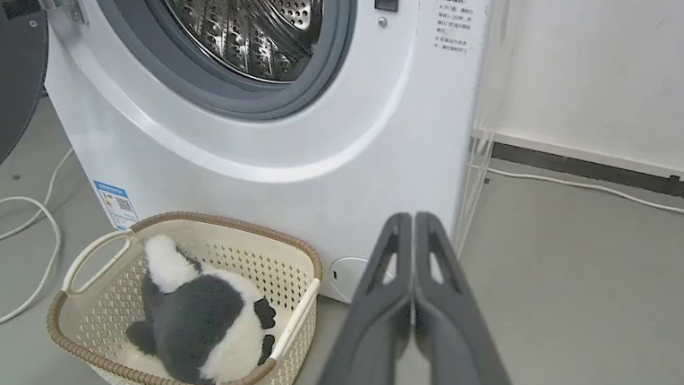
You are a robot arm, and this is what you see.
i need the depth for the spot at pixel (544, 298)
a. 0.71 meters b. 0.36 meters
a

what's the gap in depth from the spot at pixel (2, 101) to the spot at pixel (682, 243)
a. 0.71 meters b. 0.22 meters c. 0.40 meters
b

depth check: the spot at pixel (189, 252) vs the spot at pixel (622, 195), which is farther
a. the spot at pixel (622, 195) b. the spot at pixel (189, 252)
a

